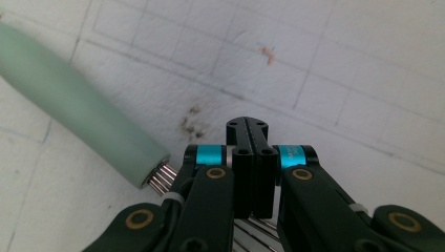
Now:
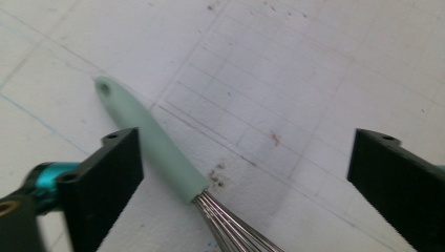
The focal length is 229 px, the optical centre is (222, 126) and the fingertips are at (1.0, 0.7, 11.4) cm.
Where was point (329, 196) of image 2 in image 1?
[354, 122]
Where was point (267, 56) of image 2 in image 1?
out of view
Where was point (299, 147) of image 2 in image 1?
[304, 59]
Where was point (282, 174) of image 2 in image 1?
[284, 104]
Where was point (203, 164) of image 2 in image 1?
[170, 112]
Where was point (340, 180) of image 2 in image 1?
[369, 95]
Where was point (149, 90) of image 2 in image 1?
[66, 19]
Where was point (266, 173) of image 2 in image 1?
[260, 107]
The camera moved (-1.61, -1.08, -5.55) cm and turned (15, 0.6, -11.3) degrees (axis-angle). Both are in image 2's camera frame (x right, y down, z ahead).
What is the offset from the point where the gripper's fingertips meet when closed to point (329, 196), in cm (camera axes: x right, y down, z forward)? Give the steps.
Match in image 1: (354, 122)
Lens distortion: small
With the camera's turn undone = (354, 122) rotated by (-15, -0.6, 11.3) degrees = (349, 210)
Disparity in x = 349 − 329 = 20 px
Pixels from centre = 349 − 222 = 127 px
Depth = (focal length × move right − pixels from centre × move ahead) ÷ disparity = (229 × (-1.61) − 127 × (-5.55)) ÷ 20 = (-368.69 − (-704.85)) ÷ 20 = 336.16 ÷ 20 = 16.8 cm
Right of the camera = (x − centre x) × depth ÷ focal length = (329 − 222) × 16.8 ÷ 229 = 7.8 cm
Down from the camera = (y − centre y) × depth ÷ focal length = (196 − 126) × 16.8 ÷ 229 = 5.1 cm
Offset = (right, down, depth) − fingertips = (7.8, 5.1, 16.8) − (1.0, 0.7, 11.4) = (6.8, 4.4, 5.4) cm
Would closing now pinch that exact spot? no
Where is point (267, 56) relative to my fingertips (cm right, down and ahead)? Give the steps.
Match in image 1: out of view, so can't triangulate
Estimated depth ≈ 19.7 cm
Right of the camera = (x − centre x) × depth ÷ focal length = (267 − 222) × 19.7 ÷ 229 = 3.9 cm
Down from the camera = (y − centre y) × depth ÷ focal length = (56 − 126) × 19.7 ÷ 229 = -6.0 cm
Offset = (right, down, depth) − fingertips = (3.9, -6.0, 19.7) − (1.0, 0.7, 11.4) = (2.9, -6.7, 8.3) cm
Would closing now pinch that exact spot? no
